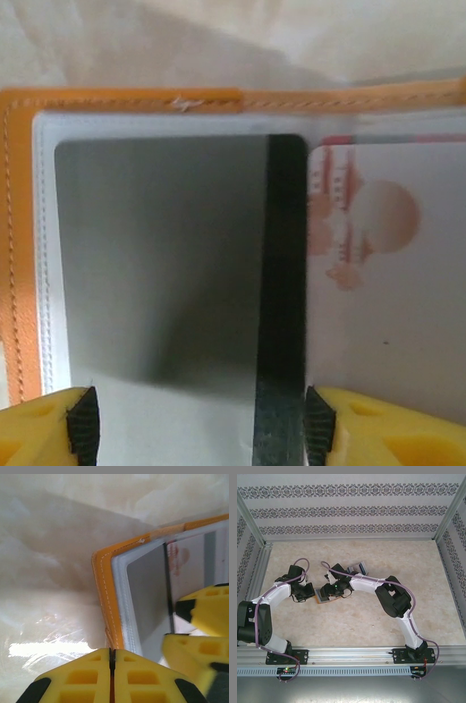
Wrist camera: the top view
(1) Should the jaws be shifted right to match up with the pinkish card at (404, 281)? Yes or no?
Solution: Yes.
(2) Are the gripper and the grey card at (166, 304) aligned to within 0.041 m? Yes or no?
Solution: Yes.
